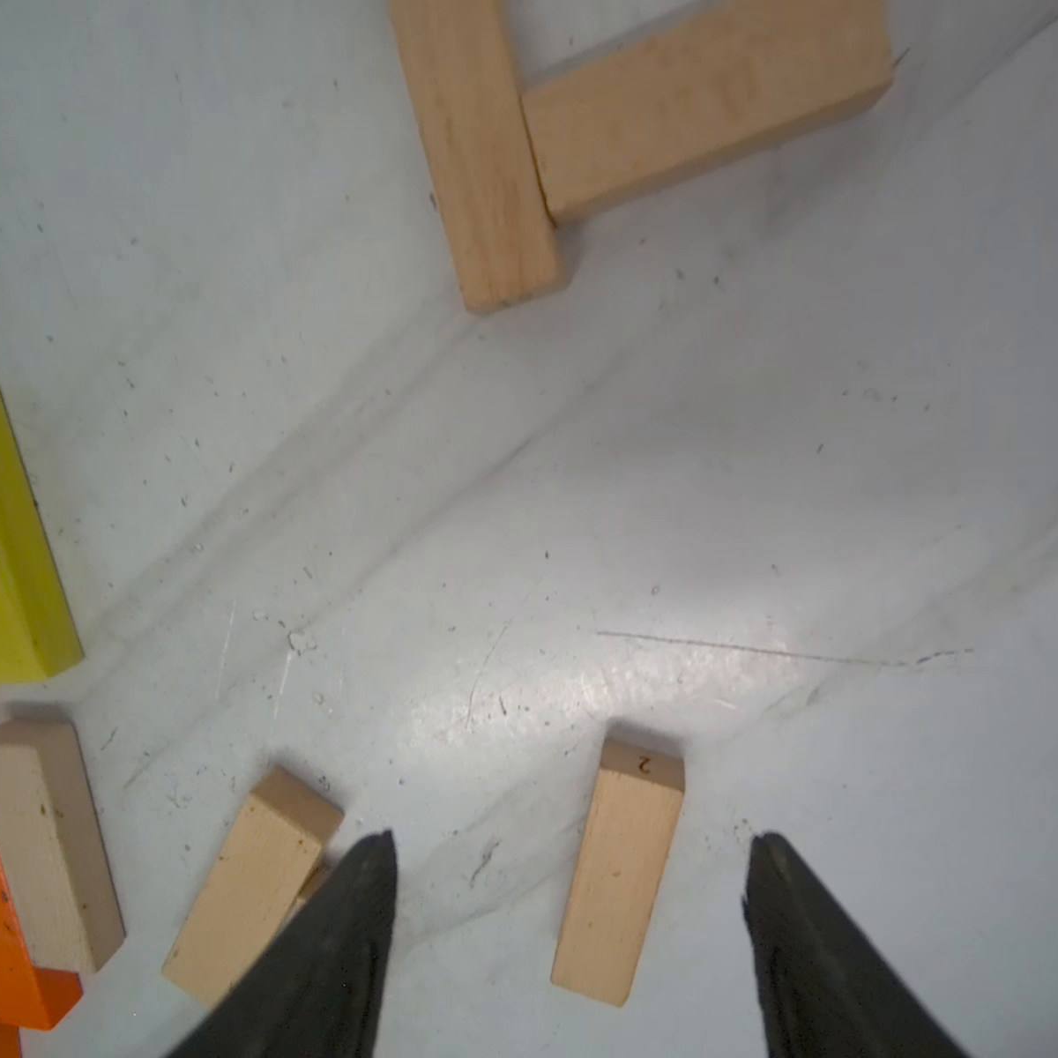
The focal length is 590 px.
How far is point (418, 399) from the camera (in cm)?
16.5
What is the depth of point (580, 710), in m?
0.177
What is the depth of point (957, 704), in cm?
15.8
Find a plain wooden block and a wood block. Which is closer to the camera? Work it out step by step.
Plain wooden block: pixel (26, 758), depth ≈ 20.0 cm
Wood block: pixel (626, 835), depth ≈ 16.7 cm
Comparison: 16.7 < 20.0
Answer: wood block
